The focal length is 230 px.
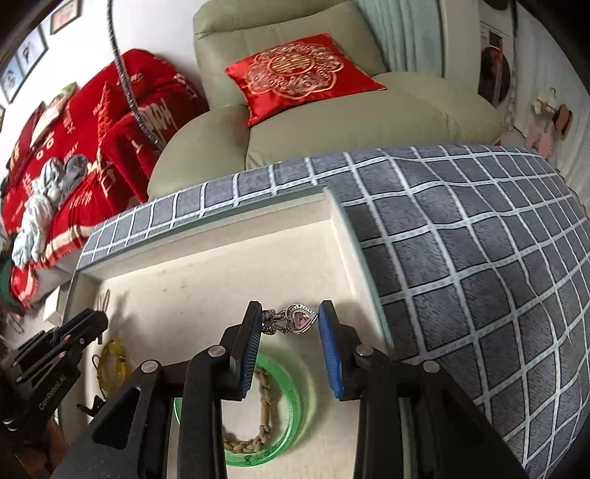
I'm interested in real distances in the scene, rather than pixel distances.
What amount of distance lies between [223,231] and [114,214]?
68.5cm

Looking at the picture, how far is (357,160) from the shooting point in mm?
199

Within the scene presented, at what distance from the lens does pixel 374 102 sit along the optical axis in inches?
17.44

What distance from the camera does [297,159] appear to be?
8.73 inches

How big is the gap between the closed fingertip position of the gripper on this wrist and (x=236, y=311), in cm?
4.1

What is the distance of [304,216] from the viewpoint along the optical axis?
164 mm

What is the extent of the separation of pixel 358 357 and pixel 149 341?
160 mm

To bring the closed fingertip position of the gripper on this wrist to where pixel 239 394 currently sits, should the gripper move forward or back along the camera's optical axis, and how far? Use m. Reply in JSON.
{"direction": "back", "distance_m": 0.067}

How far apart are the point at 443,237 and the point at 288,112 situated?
0.53 metres

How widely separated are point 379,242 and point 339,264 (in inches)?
1.38

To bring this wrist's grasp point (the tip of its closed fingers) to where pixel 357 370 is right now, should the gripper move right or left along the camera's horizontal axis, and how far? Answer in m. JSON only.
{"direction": "right", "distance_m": 0.022}

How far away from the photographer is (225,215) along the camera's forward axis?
0.519ft

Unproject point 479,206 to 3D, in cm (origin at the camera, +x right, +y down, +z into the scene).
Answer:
(17.0, -4.1, 14.5)

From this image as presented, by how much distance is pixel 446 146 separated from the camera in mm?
194

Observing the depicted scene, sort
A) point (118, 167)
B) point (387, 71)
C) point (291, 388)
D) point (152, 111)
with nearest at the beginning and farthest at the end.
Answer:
point (291, 388) < point (118, 167) < point (152, 111) < point (387, 71)

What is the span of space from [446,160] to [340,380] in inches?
9.27

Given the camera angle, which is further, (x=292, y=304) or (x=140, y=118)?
(x=140, y=118)

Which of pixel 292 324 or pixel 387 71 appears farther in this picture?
pixel 387 71

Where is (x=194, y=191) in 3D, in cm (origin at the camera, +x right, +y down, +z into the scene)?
(-10.7, -6.9, 23.6)

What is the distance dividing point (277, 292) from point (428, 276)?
0.10 meters

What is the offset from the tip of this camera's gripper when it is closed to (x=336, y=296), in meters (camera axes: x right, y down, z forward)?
(0.029, -0.008, 0.009)

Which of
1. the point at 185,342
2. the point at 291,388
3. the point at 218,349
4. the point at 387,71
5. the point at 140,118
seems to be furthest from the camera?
the point at 387,71

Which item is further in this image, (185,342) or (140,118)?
(140,118)

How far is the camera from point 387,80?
534 millimetres

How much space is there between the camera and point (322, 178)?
202 mm

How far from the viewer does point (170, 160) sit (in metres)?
0.45

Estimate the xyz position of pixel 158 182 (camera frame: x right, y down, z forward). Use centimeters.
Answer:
(-29.1, -15.4, 42.7)
